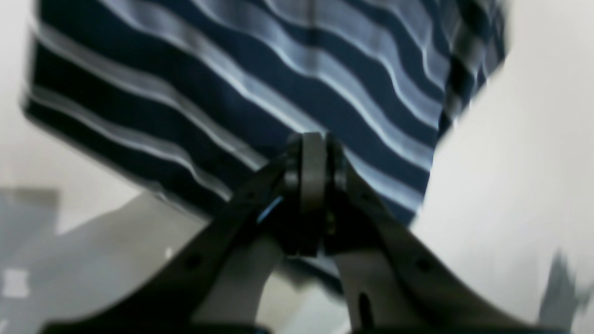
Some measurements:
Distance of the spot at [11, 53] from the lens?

Roughly 17.8 cm

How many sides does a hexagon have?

Six sides

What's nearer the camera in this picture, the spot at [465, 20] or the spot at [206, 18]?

The spot at [206, 18]

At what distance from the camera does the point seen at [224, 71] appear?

Roughly 19.3 cm

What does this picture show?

A blurry close-up shows a dark navy cloth with pale stripes lying on a light surface, with a dark gripper in front of it.

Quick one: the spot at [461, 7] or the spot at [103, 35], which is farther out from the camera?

The spot at [461, 7]

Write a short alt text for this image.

A black gripper over dark striped fabric on a pale surface.

